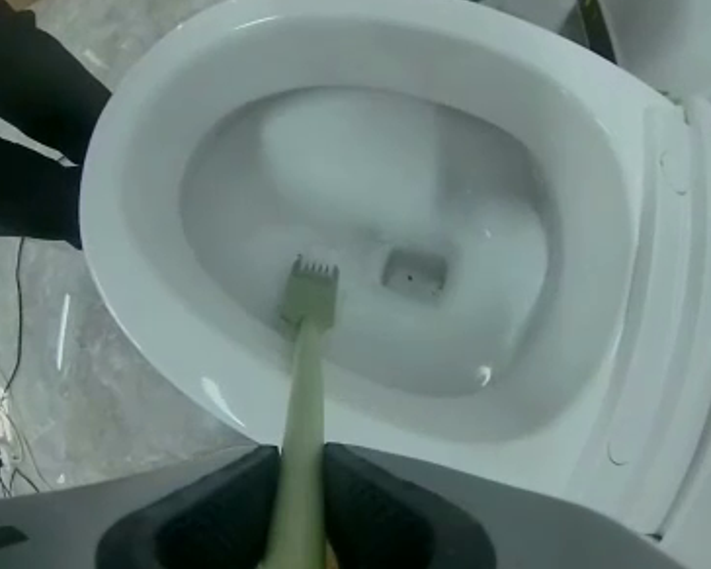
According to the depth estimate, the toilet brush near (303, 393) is 5 inches from the camera.
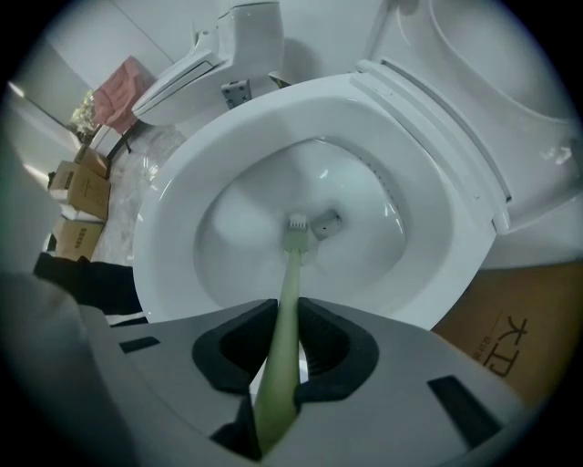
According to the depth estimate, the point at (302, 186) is 12 inches from the camera.
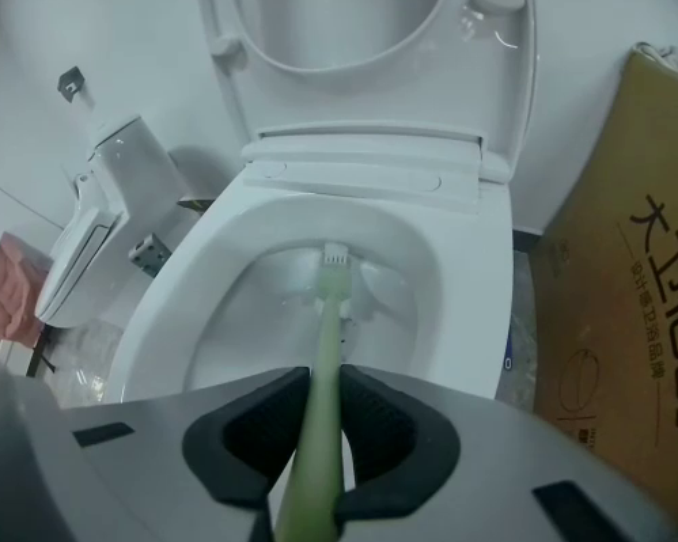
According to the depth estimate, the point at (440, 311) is 5 inches from the camera.
